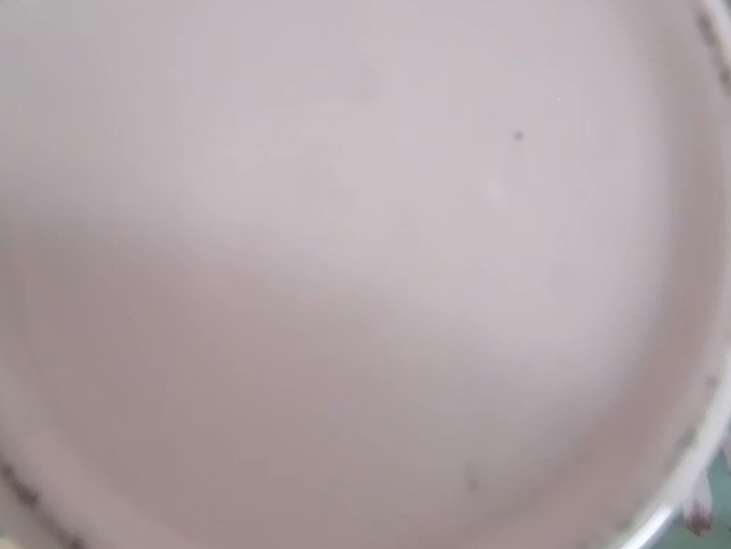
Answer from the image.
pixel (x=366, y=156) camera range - 6 cm.
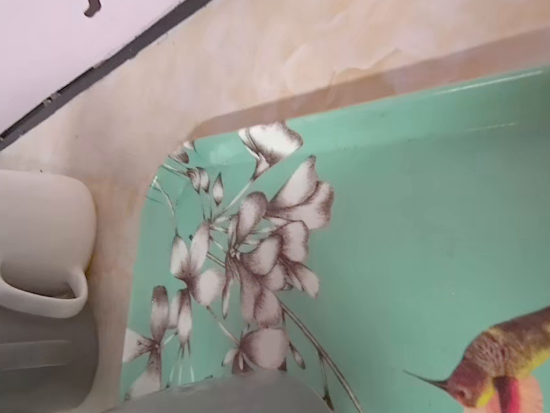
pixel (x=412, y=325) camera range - 17 cm.
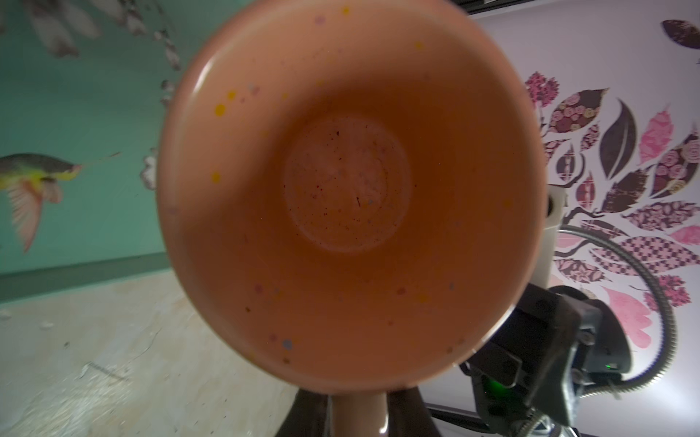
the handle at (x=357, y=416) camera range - 6 cm.
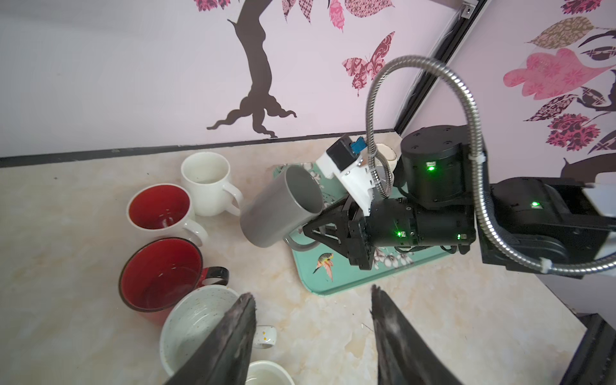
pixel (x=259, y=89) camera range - 55 cm.
